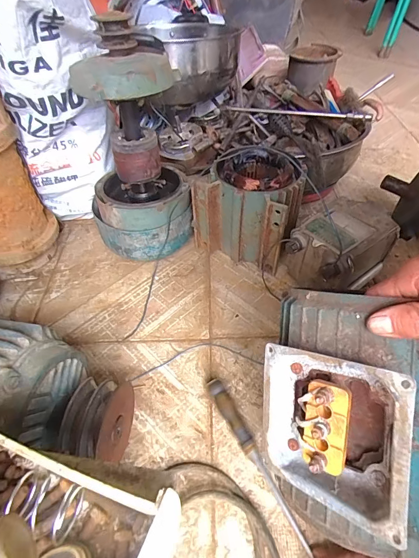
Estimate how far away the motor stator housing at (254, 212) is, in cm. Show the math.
Edges: (271, 148), (271, 274)
Actual size ≈ 23.6 cm
Size in pixels = 274 - 148 = 126 px
Focal length ≈ 340 px
Distance = focal length × actual size / size in pixels = 340 × 23.6 / 126 = 63.7 cm
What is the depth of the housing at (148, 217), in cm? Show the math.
Edges: (92, 213), (192, 213)
Actual size ≈ 19.2 cm
Size in pixels = 192 - 92 = 100 px
Distance = focal length × actual size / size in pixels = 340 × 19.2 / 100 = 65.3 cm
